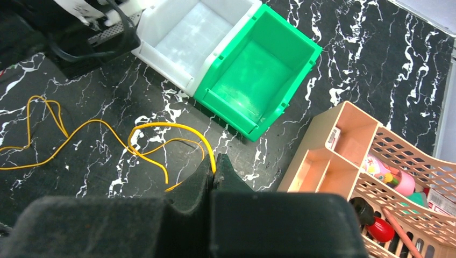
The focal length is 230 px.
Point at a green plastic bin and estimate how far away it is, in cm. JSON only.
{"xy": [258, 70], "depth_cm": 42.8}
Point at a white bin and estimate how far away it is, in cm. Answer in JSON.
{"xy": [187, 28], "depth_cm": 41.7}
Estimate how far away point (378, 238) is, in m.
0.376
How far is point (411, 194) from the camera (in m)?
0.391
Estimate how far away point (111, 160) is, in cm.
35.1
